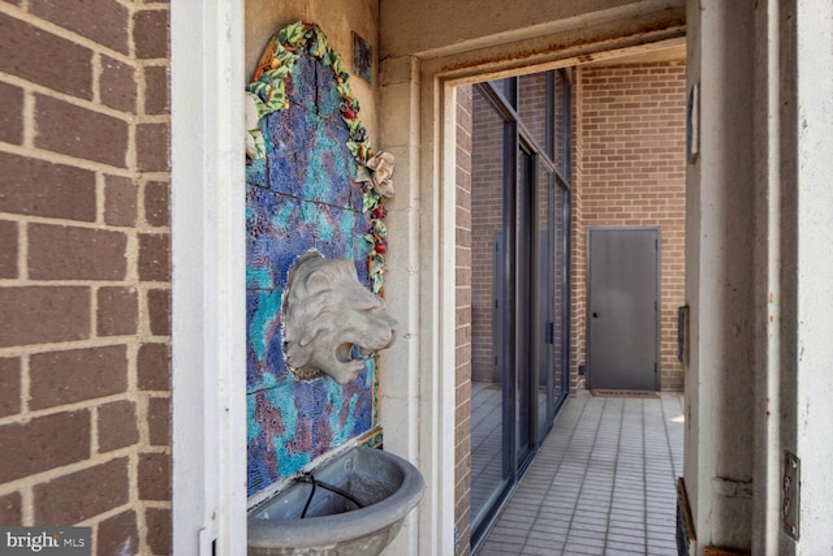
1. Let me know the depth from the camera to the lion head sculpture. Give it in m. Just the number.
2.31
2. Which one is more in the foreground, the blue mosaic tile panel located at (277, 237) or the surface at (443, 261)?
blue mosaic tile panel located at (277, 237)
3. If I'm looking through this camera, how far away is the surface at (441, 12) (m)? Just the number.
2.87
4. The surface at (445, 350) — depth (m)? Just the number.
3.03
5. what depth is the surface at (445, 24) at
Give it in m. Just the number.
2.86
